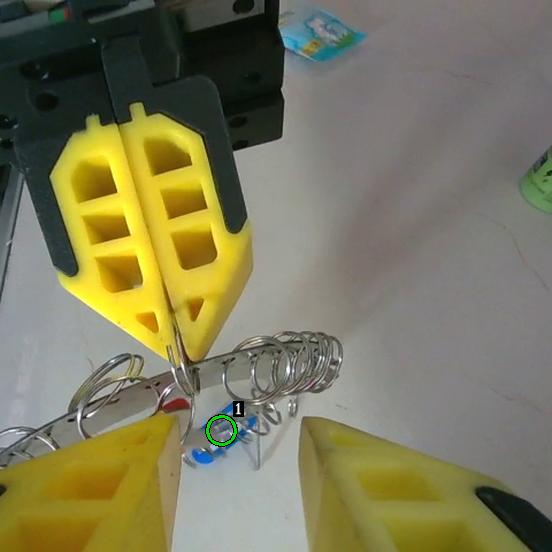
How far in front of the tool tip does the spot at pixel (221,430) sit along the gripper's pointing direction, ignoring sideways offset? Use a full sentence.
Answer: Counting only the direction the gripper points, the spot at pixel (221,430) is ahead of the jaw tips by 0.131 meters.
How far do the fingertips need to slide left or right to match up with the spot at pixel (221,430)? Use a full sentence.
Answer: The left-right offset of the spot at pixel (221,430) with respect to the end effector is 0.011 meters left.
